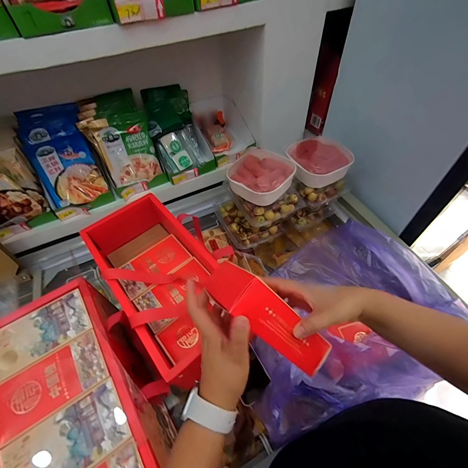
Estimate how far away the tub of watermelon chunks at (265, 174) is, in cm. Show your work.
Edges: (235, 161), (284, 193)
Physical span ≈ 16.5 cm
Span in pixels = √((284 − 235)² + (193 − 161)²) = 59 px
Focal length ≈ 250 px
Distance = focal length × physical span / span in pixels = 250 × 16.5 / 59 = 69.9 cm
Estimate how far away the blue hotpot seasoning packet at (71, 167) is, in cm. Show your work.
Edges: (54, 139), (87, 205)
Physical span ≈ 23.7 cm
Span in pixels = √((87 − 54)² + (205 − 139)²) = 74 px
Distance = focal length × physical span / span in pixels = 250 × 23.7 / 74 = 80.1 cm
